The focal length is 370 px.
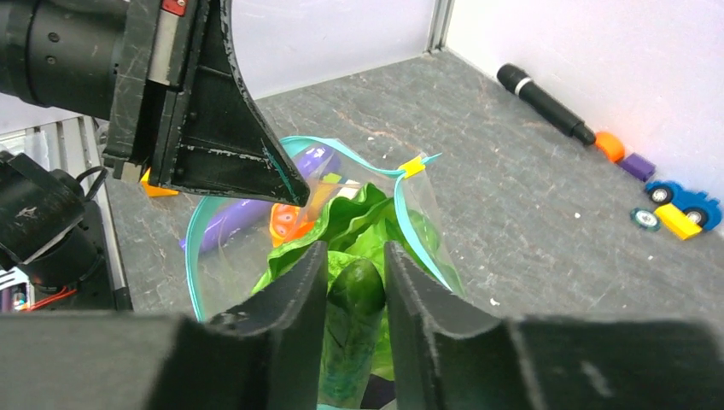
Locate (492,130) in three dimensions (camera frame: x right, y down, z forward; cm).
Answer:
(22.7, -13.1, 63.3)

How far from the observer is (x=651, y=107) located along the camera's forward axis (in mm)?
550

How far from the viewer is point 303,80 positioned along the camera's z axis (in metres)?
0.768

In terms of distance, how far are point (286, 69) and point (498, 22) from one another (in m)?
0.428

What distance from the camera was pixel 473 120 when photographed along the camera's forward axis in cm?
65.0

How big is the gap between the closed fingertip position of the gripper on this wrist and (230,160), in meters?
0.095

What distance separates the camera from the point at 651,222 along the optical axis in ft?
1.670

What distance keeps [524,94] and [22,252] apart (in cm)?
74.2

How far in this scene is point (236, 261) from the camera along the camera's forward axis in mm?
437

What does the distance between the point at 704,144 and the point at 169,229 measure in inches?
28.86

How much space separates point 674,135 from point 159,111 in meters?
0.669

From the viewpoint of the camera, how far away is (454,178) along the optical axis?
21.62 inches

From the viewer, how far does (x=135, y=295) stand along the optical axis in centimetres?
40.2

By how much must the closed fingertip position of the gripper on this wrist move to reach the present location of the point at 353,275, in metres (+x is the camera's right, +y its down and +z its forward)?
(-0.001, 0.008, -0.018)

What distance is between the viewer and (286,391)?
66 mm

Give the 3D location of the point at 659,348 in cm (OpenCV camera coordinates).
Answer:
(2.7, 1.3, 3.3)

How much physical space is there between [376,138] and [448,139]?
0.119m

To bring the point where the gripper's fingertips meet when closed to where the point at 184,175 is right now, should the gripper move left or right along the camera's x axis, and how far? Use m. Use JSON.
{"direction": "left", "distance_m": 0.090}

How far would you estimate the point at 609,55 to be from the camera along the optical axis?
1.885 ft

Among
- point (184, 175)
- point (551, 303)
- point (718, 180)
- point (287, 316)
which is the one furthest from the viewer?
point (718, 180)

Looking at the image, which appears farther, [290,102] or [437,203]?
[290,102]

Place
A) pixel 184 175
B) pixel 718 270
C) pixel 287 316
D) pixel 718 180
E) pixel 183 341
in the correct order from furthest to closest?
pixel 718 180 > pixel 718 270 > pixel 184 175 > pixel 287 316 > pixel 183 341

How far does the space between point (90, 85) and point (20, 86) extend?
27 mm

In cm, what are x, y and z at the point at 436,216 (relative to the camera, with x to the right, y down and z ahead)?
(10.4, 1.4, 50.0)

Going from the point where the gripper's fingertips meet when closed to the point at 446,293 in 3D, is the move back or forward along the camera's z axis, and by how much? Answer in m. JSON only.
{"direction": "back", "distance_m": 0.058}

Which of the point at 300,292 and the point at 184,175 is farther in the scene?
the point at 184,175

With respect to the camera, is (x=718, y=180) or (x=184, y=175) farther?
(x=718, y=180)
